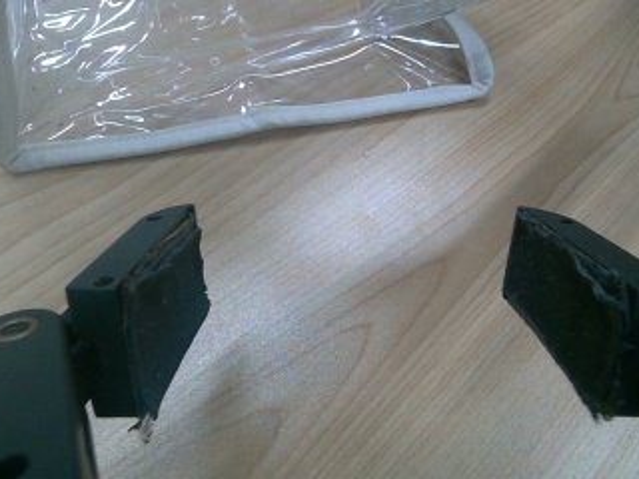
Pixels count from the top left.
What depth does the camera see the spot at 118,348 at? Roughly is fine. Tell me briefly.
=> About 0.07 m from the camera.
camera to the spot at 500,94 distance pls
Roughly is fine. Tell me briefly.
=> Somewhere near 0.21 m.
How far is the spot at 68,362 from me, looking through this camera? Roughly is fine. Tell me briefly.
=> About 0.06 m.
Of the spot at 366,168 and the spot at 620,370, which sits deeper in the scene? Answer in a sentence.
=> The spot at 366,168 is more distant.
More than 0.1 m between the camera and the spot at 450,350?
=> Yes
Estimate the true distance between the spot at 620,370 and the spot at 118,348. Roughly is fine. Tell me briefly.
=> About 0.08 m apart.
Give me the range from the camera to the spot at 620,120. Roughly is fine. Answer in a sentence.
=> It's about 0.21 m away.
